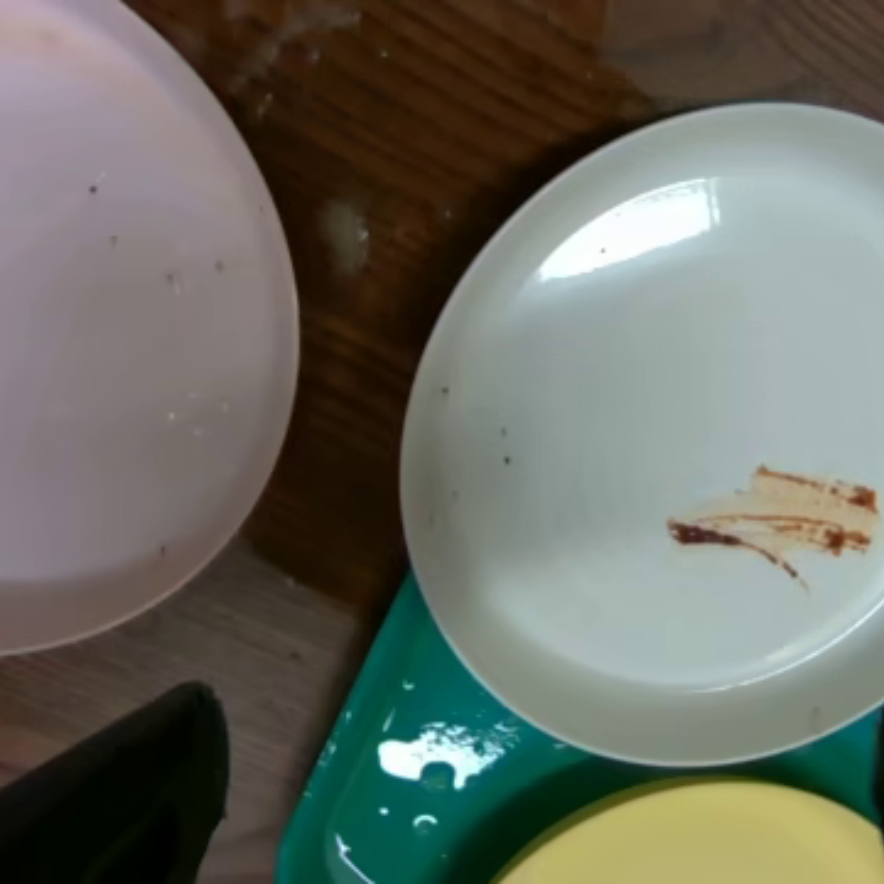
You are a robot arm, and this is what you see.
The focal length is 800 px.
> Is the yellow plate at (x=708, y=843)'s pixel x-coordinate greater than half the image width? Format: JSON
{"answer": "yes"}
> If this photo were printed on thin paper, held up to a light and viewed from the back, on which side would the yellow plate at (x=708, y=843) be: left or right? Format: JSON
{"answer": "left"}
